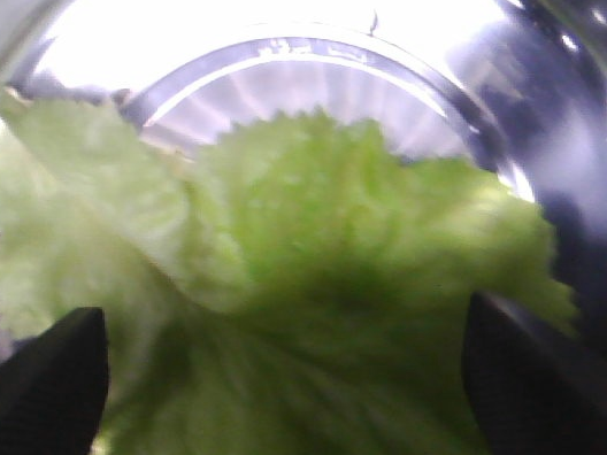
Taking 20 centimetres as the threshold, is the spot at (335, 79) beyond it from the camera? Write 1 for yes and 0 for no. 0
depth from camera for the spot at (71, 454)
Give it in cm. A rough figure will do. 10 centimetres
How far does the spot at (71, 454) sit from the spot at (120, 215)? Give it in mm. 48 millimetres
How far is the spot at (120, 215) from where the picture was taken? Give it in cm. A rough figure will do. 12 centimetres
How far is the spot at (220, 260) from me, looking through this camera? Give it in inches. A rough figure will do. 5 inches
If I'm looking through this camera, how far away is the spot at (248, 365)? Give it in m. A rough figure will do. 0.13 metres
